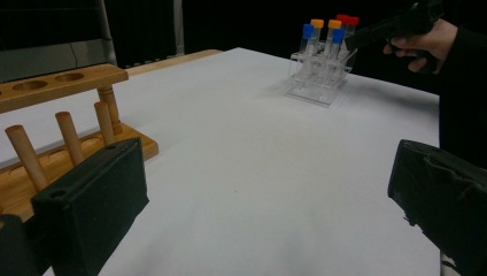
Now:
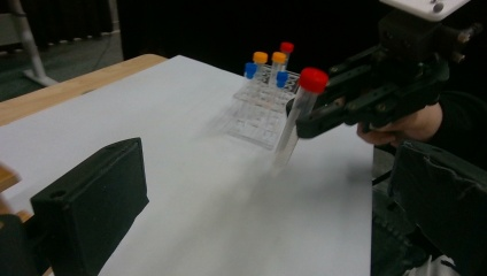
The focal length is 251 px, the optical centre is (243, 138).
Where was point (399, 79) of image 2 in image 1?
out of view
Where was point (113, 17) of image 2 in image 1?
[177, 43]
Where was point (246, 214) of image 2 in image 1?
[306, 147]
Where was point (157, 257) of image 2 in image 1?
[225, 165]
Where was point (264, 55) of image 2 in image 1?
[320, 21]
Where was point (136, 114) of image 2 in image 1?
[203, 81]
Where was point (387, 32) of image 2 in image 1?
out of view
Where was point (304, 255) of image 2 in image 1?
[367, 180]
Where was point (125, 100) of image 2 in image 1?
[194, 73]
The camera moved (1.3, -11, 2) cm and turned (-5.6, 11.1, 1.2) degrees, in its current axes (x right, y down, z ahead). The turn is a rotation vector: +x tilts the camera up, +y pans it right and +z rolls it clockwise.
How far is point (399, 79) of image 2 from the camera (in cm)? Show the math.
Same point in image 1: out of view, so can't triangulate
Estimated depth ≈ 21.2 cm
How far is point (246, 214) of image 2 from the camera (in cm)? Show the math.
Same point in image 1: (306, 147)
Lens distortion: small
With the camera's turn undone = (306, 147) rotated by (5.6, -11.1, -1.2) degrees = (256, 122)
Parallax in y = 122 − 214 = -92 px
Pixels from centre = 122 − 138 = -16 px
Depth = (focal length × move down − pixels from centre × move ahead) ÷ parallax = (251 × (-11) − (-16) × 2) ÷ (-92) = (-2761 − (-32)) ÷ (-92) = -2729 ÷ (-92) = 29.7 cm
